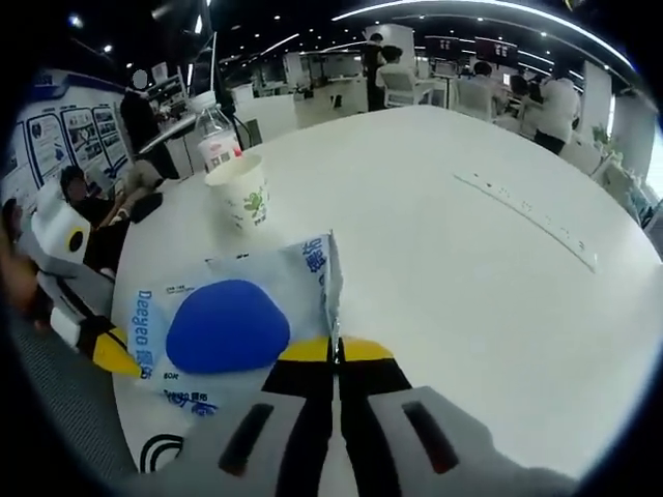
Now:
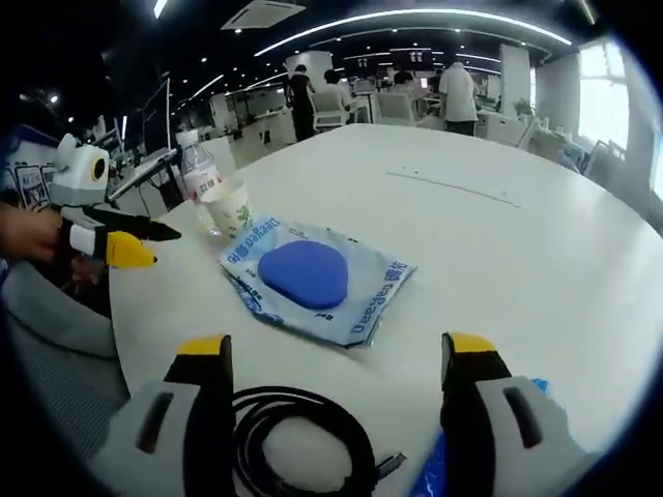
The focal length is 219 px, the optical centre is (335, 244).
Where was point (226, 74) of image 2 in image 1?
[301, 33]
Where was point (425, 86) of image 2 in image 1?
[507, 83]
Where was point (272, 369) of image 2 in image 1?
hidden
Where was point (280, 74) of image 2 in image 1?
[358, 41]
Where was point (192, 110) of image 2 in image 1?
[264, 64]
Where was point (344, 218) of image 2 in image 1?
[380, 233]
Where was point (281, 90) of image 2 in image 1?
[358, 58]
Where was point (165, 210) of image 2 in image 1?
hidden
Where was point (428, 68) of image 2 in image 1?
[512, 66]
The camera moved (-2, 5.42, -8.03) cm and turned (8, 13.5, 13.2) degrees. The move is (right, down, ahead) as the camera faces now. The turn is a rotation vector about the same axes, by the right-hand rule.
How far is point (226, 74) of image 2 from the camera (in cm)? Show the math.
Match in image 1: (301, 33)
Lens distortion: too large to triangulate
Depth by eye ≈ 350.6 cm
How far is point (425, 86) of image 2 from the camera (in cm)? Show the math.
Match in image 1: (507, 83)
Lens distortion: too large to triangulate
Depth by eye ≈ 227.1 cm
